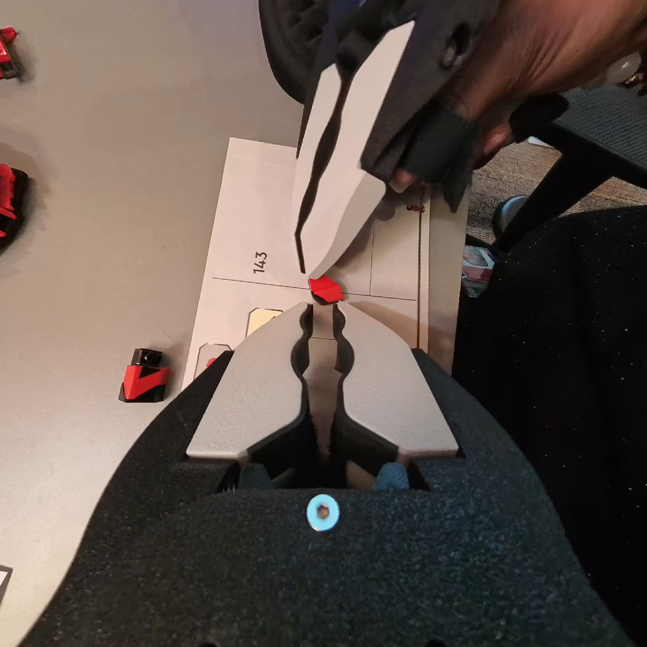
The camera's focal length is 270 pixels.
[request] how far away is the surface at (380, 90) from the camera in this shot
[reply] 9.0 centimeters
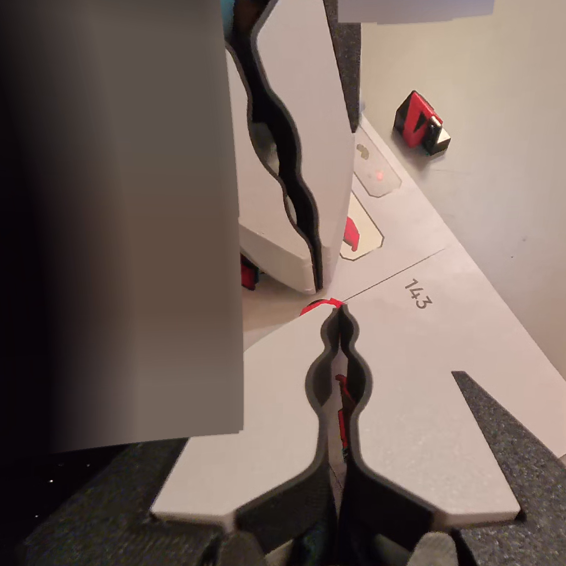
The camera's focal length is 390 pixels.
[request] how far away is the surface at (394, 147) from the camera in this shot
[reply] 18.6 centimeters
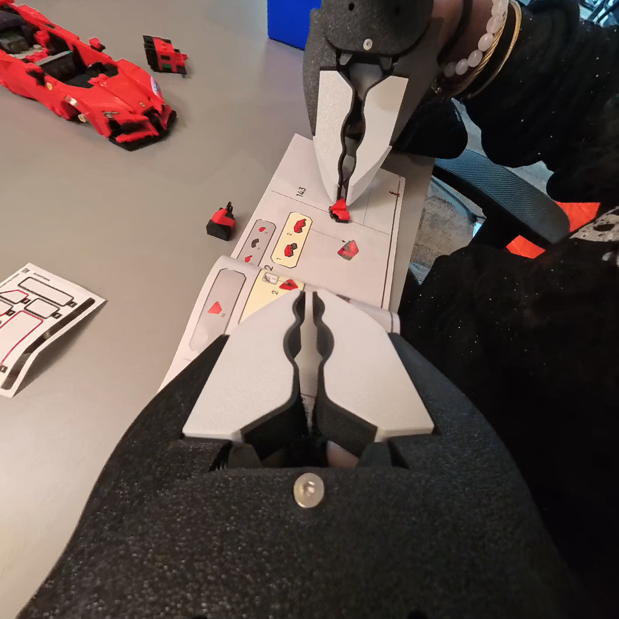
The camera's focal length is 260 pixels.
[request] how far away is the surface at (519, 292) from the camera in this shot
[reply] 22.3 centimeters
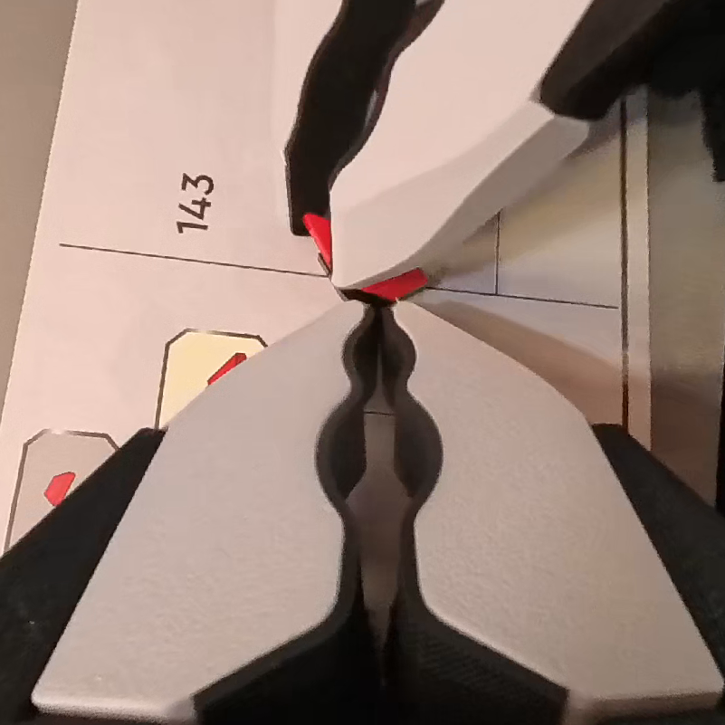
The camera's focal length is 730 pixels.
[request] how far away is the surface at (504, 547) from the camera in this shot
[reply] 7.8 centimeters
